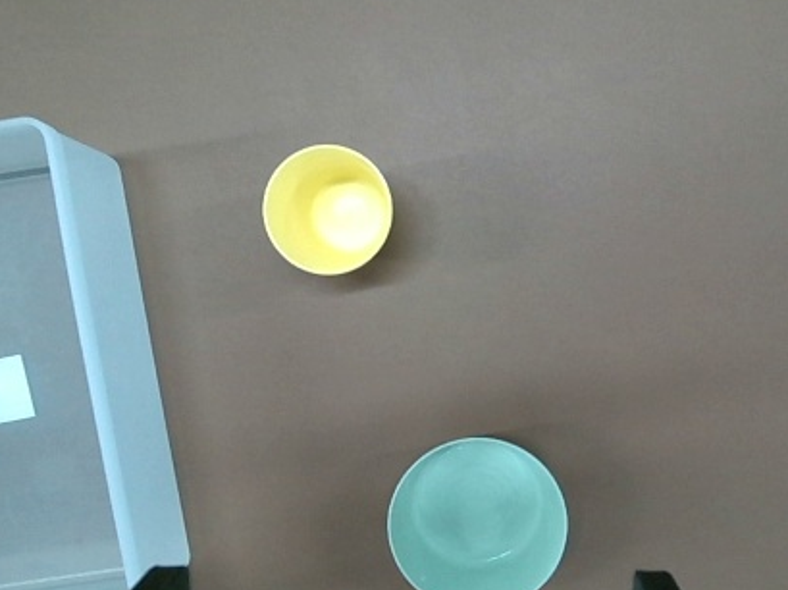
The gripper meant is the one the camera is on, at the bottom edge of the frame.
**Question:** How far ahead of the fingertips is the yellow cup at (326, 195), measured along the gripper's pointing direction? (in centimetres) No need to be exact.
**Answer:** 37 centimetres.

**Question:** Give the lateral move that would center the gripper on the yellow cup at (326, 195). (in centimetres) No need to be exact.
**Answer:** Left: 9 centimetres.

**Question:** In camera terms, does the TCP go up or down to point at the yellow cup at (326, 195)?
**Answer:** Up.

